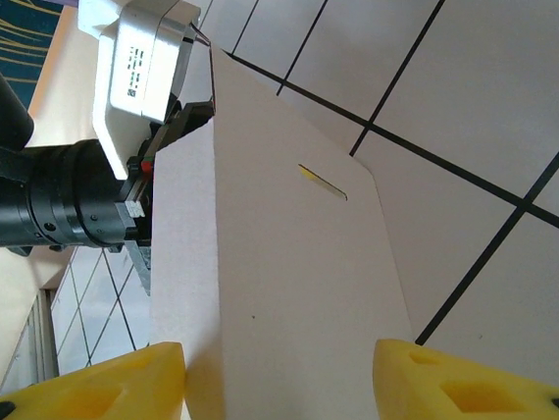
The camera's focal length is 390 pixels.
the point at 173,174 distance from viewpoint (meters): 0.127
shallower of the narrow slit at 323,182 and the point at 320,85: narrow slit at 323,182
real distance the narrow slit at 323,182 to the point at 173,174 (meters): 0.069
